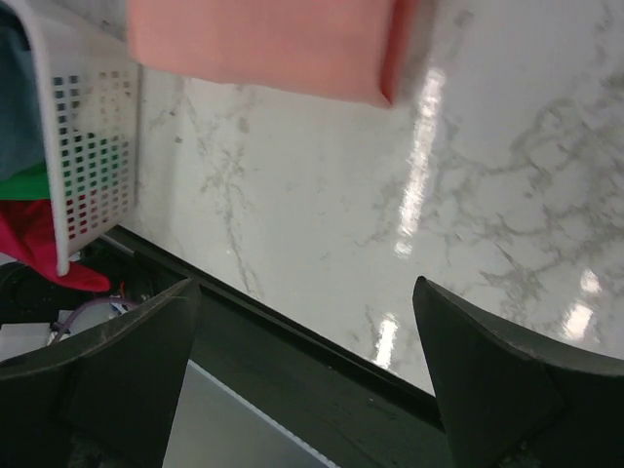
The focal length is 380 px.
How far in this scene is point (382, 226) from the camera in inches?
10.57

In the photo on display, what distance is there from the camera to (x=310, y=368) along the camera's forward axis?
362 millimetres

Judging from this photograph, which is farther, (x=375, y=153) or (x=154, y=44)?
(x=154, y=44)

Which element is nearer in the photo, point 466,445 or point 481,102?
point 466,445

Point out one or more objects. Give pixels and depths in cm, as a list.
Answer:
- basket (93, 127): 34.3 cm

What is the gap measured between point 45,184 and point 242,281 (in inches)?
7.99

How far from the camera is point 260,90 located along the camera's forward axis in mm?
294

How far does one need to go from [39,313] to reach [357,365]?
0.370 m

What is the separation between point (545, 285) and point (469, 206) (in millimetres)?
62

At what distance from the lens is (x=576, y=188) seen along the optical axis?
0.194 meters

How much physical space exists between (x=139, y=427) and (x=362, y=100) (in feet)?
0.629

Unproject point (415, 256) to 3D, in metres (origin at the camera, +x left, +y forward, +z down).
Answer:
(-0.072, 0.261, 0.015)

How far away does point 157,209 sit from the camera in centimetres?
43.7

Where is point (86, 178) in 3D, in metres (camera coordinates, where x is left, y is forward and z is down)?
(0.214, 0.362, -0.054)

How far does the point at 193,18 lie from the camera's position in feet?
0.851

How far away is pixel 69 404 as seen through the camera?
70 millimetres

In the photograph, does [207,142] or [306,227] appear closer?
[306,227]

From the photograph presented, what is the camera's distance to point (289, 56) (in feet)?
0.740
